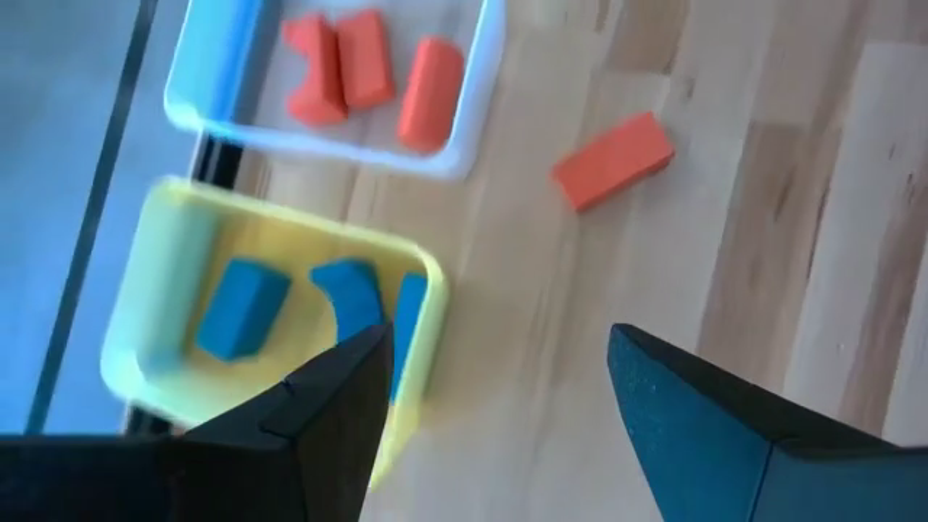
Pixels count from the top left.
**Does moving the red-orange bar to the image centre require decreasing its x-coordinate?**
yes

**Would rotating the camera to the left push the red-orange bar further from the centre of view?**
yes

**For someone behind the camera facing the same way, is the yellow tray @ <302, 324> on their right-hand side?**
no

